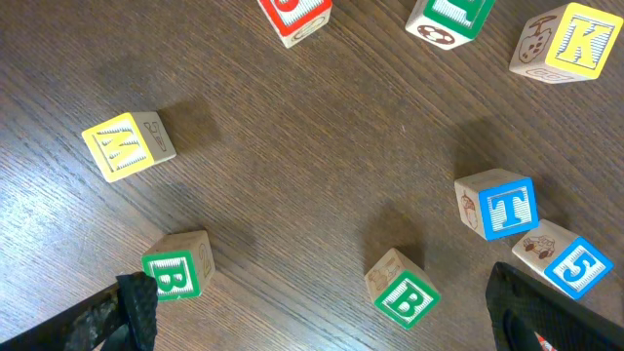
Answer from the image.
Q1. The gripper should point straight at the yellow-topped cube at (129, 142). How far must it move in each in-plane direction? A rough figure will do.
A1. left by 10 centimeters, then up by 1 centimeter

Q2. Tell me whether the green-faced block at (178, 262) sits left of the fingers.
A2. yes

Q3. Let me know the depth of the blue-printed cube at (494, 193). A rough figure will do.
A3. roughly 17 centimeters

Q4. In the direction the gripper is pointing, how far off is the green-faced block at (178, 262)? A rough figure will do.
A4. roughly 7 centimeters

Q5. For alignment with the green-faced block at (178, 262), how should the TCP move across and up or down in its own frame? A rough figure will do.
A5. left by 8 centimeters, then down by 5 centimeters

